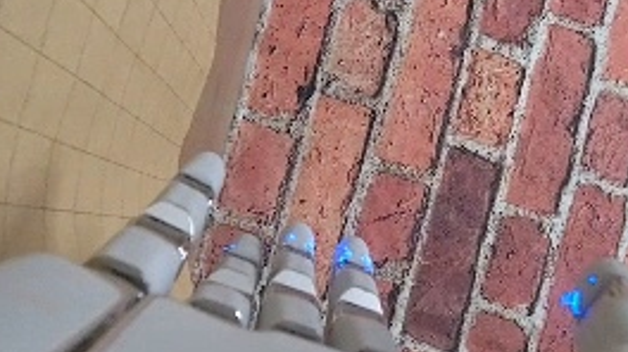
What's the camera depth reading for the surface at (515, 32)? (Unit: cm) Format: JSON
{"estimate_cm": 53.8}
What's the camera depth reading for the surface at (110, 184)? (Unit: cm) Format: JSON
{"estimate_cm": 27.0}
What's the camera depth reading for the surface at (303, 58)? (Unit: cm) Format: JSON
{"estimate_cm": 53.5}
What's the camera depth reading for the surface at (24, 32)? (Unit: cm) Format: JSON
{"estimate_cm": 17.8}
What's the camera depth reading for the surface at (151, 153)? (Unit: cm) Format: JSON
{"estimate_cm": 31.6}
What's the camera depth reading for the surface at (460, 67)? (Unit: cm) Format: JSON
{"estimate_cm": 53.4}
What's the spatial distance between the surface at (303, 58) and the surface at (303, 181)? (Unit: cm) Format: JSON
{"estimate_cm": 11.4}
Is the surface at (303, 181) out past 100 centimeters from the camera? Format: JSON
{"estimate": false}
